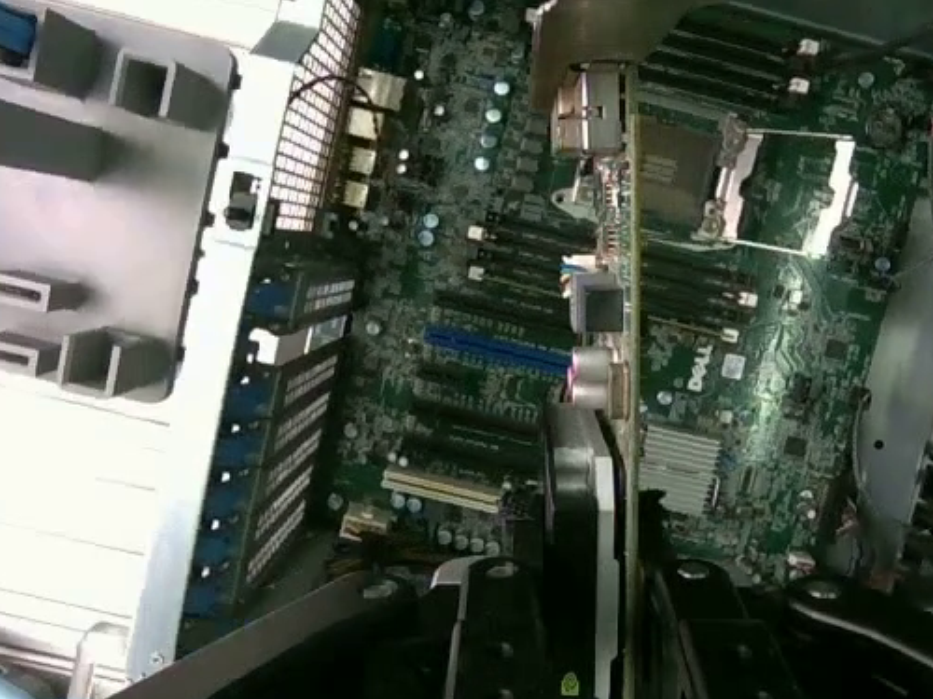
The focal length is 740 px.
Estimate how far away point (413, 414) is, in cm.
40.2
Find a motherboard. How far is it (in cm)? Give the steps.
Position in the image: (764, 183)
Opposite edges: (354, 236), (877, 331)
Size in the image = sqrt((877 - 354)^2 + (331 - 236)^2) = 532 px
True size ≈ 29.4 cm
Distance from the camera = focal length * true size / size in the image = 740 * 29.4 / 532 = 40.9 cm
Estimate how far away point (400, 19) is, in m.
0.390
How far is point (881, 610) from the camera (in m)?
0.096
